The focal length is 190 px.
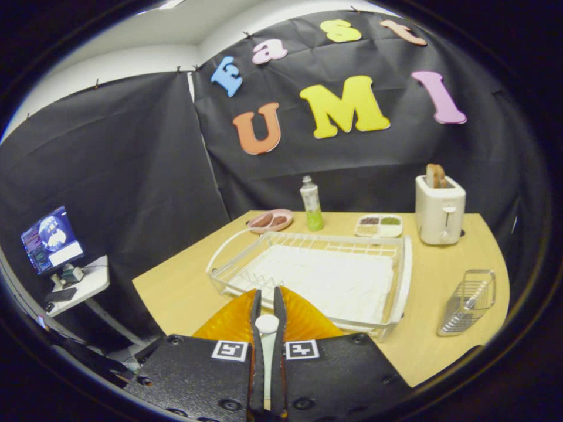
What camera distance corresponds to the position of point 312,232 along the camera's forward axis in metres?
0.689

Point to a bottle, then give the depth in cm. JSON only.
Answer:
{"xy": [311, 205], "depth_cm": 65.9}

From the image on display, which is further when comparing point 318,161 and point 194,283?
point 318,161

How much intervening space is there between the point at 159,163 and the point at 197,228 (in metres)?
0.499

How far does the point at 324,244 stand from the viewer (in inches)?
22.80

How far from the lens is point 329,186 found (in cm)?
87.3

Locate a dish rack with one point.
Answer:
(405, 275)

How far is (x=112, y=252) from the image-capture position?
647 millimetres

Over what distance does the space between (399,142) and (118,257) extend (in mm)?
1478

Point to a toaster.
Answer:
[439,211]

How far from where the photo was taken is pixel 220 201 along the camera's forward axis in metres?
1.171

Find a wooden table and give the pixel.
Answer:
(434, 275)

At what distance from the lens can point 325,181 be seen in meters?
0.875

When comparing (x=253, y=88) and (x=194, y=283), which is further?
(x=253, y=88)

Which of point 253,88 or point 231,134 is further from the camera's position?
point 231,134

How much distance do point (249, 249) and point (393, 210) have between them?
0.655m

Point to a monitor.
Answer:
[51, 240]

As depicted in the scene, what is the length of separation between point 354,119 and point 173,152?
94.9 cm

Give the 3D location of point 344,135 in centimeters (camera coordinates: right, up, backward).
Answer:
(28.6, 38.7, -75.1)

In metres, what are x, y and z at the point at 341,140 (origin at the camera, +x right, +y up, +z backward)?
(0.272, 0.365, -0.768)

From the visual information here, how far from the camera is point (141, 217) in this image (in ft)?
2.552

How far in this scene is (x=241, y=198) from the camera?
1.148 m
